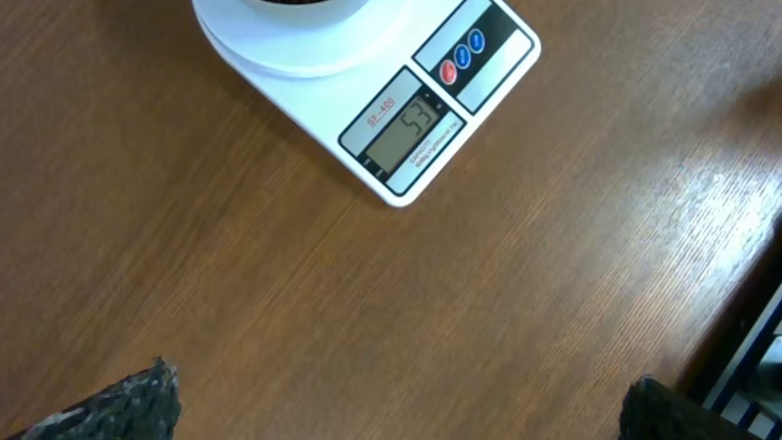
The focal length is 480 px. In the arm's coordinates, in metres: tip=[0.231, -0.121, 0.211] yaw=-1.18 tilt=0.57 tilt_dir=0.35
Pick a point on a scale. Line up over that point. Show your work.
Scale: at (388, 64)
Spot straight below the gripper: (397, 320)
Gap right in the picture ~ -0.009 m
Gap up in the picture ~ 0.164 m
Picture right, in the arm's axes = (cos(yaw), sin(yaw)) = (cos(-1.18), sin(-1.18)) = (0.381, -0.925)
Picture up, in the arm's axes = (-sin(yaw), cos(yaw)) = (0.925, 0.381)
Move = gap right * picture right + gap up * picture up = -0.009 * (0.381, -0.925) + 0.164 * (0.925, 0.381) = (0.148, 0.071) m
Target = tip + move = (0.231, -0.121) + (0.148, 0.071) = (0.379, -0.050) m
Distance to move = sqrt(0.148**2 + 0.071**2) = 0.164 m
Lined up before moving (within 0.02 m)? 0.164 >= 0.02, so no
